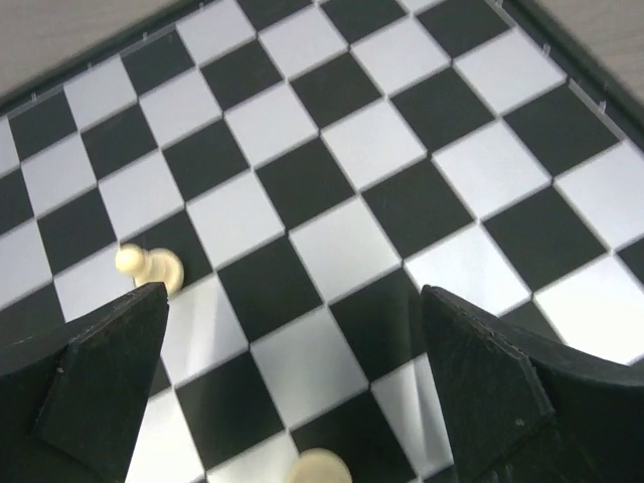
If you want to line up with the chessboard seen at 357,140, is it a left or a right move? Hmm, right.
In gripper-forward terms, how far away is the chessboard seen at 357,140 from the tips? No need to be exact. Close to 3 in.
